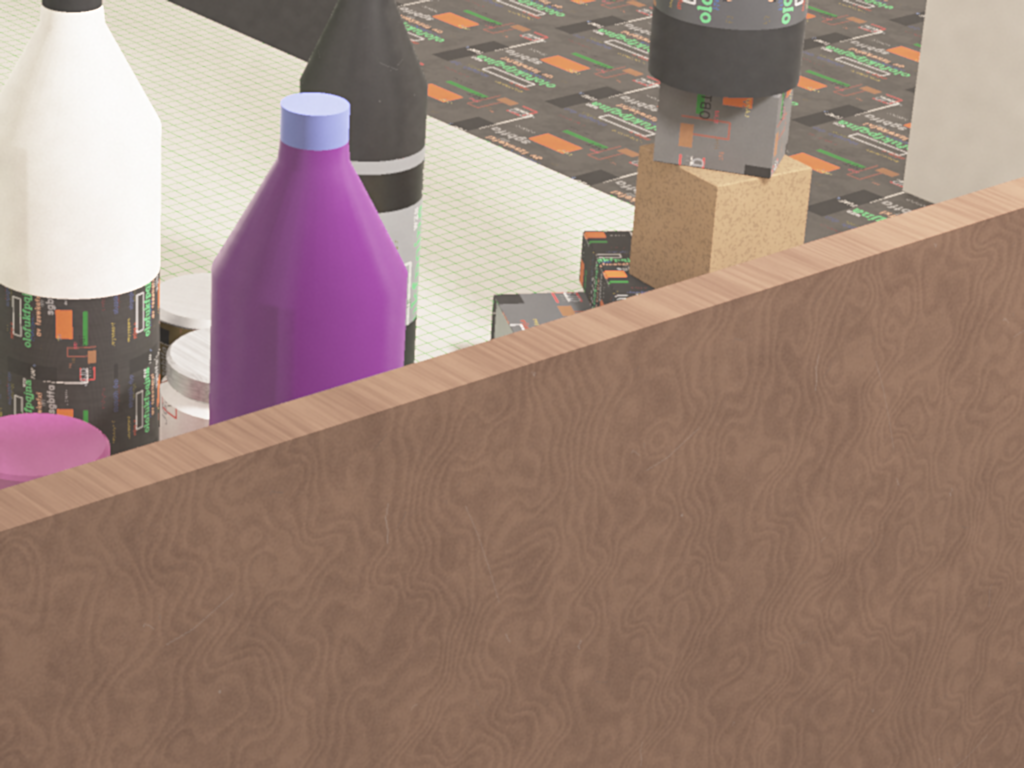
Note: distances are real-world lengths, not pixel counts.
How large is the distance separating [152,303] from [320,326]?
242mm

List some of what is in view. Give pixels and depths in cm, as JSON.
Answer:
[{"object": "box", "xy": [722, 131], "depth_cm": 155.2}]

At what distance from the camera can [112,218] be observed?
135.3 centimetres

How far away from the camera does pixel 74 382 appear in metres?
1.383

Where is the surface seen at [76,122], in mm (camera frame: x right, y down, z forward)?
(-214, -128, 1332)

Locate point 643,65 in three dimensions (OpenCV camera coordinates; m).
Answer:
(0.238, -0.576, 4.909)

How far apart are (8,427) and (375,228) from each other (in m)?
0.236

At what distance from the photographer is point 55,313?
136.7 centimetres

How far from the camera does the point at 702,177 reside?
61.12 inches

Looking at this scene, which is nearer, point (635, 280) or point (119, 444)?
point (119, 444)

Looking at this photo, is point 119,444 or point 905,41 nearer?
point 119,444

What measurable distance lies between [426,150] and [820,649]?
1125mm

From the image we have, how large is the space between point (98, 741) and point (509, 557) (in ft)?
0.499

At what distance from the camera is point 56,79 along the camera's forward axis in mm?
1333

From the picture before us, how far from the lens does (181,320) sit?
1.463 metres

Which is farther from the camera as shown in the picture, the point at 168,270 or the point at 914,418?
the point at 168,270

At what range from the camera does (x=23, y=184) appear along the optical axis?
134.2 cm

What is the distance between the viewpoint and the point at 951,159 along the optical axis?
4292mm
